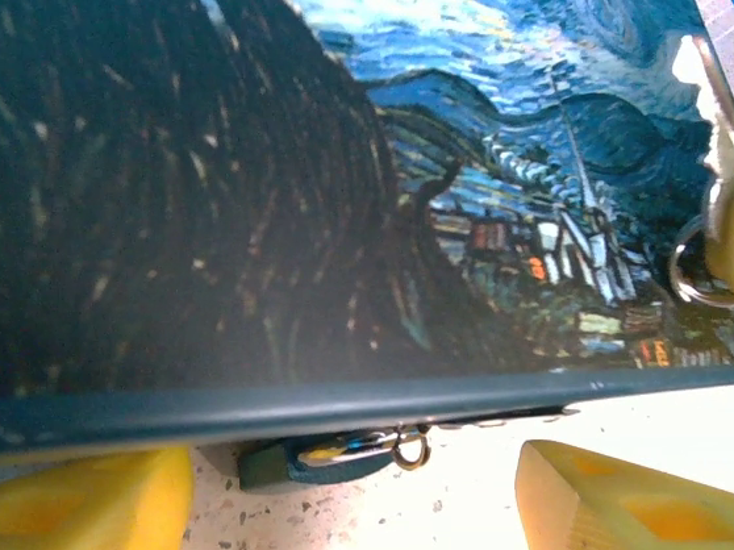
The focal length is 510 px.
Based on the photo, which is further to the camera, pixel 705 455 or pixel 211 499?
pixel 705 455

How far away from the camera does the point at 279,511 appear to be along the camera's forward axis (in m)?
0.107

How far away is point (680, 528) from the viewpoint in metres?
0.072

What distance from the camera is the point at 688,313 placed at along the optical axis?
73 millimetres

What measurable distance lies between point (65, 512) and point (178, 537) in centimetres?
2.4

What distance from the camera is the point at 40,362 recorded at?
2.8cm

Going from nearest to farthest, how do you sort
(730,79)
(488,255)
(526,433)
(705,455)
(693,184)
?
(488,255)
(693,184)
(526,433)
(705,455)
(730,79)

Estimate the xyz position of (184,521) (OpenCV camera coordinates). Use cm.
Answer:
(-3.3, 4.4, 9.0)

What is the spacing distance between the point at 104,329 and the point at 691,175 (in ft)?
0.306

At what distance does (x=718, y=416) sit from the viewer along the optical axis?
0.219 m

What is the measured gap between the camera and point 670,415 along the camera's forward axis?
200mm

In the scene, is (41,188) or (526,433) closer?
(41,188)

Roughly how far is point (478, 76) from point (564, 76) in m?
0.020

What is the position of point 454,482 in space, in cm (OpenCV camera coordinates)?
(2.3, 5.4, 13.4)

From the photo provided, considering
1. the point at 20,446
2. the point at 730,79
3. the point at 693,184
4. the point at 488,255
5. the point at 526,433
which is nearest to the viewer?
the point at 20,446

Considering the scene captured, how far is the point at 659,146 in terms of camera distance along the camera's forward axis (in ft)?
0.280

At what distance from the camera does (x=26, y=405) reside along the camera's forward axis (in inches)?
1.07

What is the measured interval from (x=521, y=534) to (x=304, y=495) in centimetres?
6.7

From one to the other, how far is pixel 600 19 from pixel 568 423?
12.3cm

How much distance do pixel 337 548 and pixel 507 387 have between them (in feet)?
0.266

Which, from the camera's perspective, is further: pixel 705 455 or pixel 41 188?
pixel 705 455

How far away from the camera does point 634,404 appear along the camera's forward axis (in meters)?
0.189

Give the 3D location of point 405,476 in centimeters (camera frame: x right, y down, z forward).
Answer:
(1.0, 5.0, 12.7)
